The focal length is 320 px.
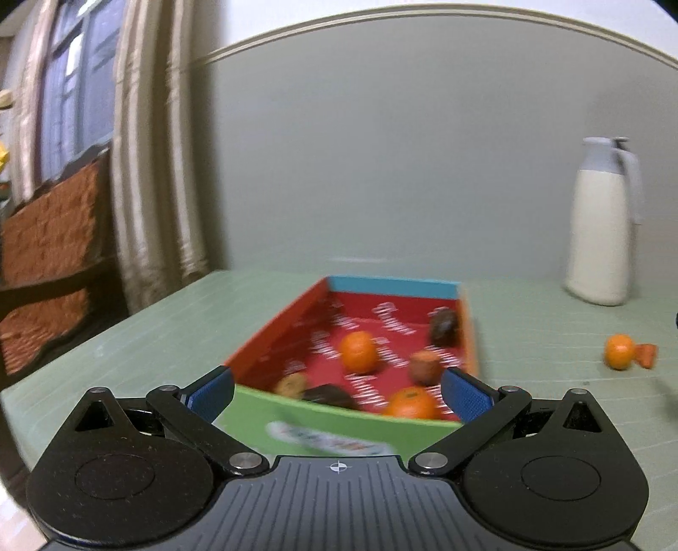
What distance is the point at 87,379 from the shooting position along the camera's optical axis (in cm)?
26.5

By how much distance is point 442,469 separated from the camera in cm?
5.7

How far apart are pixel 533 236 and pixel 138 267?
0.82m

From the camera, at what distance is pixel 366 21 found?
1.503 feet

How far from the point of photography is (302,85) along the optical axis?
0.55 m

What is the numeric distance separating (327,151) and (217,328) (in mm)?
397

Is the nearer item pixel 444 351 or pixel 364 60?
pixel 444 351

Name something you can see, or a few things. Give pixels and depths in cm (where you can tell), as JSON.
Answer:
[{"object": "reddish-brown chunk", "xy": [425, 367], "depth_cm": 25.5}, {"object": "box", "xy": [464, 335]}]

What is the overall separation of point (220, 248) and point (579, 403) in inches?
30.05

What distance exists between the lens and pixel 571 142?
1.370 feet

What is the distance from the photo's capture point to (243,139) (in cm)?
62.1

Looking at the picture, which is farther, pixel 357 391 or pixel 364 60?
pixel 364 60

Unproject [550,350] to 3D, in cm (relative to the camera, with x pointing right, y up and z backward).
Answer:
(23.8, -6.5, -29.4)

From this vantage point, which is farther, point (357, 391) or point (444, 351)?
point (444, 351)

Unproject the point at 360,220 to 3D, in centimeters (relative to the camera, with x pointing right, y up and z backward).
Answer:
(4.3, 14.0, -60.3)

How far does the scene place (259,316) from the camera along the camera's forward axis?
0.43 meters

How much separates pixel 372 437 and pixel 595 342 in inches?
12.81

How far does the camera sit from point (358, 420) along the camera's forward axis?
0.516ft
